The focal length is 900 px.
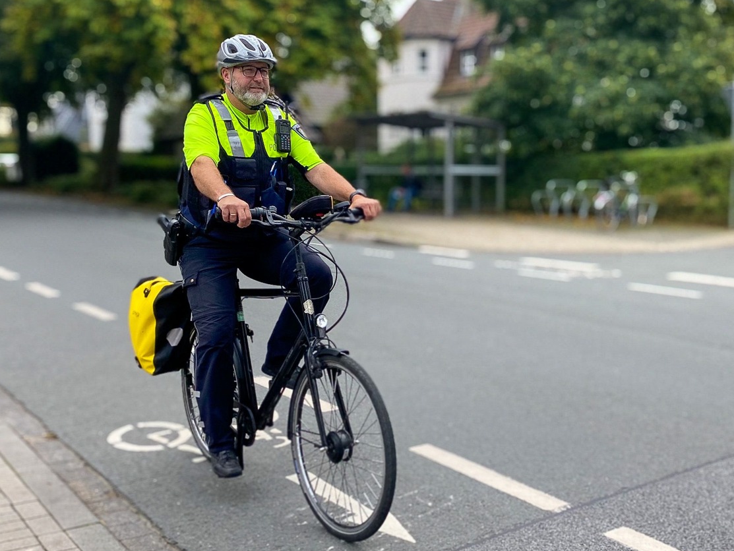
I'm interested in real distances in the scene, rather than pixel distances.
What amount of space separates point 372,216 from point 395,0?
72.2 feet

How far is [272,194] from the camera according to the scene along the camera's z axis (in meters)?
3.74

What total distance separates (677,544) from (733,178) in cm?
1643

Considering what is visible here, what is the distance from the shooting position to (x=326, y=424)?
359cm

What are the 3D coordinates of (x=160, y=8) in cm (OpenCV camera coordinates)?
(-457, -592, 1987)

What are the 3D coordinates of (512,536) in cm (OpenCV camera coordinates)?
(57, 103, 355)

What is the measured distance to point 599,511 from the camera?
3801 millimetres

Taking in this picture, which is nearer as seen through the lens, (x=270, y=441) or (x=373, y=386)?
(x=373, y=386)

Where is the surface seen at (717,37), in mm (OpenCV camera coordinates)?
(9032, -6132, 23211)

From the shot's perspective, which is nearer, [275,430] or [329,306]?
[329,306]

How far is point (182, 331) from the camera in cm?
406

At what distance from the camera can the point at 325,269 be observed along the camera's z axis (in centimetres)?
362

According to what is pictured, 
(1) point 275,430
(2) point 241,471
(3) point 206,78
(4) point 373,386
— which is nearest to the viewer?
(4) point 373,386

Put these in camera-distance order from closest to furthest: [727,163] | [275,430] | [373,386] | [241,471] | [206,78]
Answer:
[373,386], [241,471], [275,430], [727,163], [206,78]

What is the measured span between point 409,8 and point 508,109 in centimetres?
2448

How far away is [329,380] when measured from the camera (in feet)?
11.5

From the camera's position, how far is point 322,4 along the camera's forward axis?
73.8ft

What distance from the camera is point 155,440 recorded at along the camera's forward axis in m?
4.91

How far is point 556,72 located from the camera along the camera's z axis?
22698 millimetres

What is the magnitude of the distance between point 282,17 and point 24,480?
18347 millimetres

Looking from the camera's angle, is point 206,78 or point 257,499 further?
point 206,78

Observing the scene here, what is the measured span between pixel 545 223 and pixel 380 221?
12.5 feet

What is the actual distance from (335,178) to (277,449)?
62.9 inches
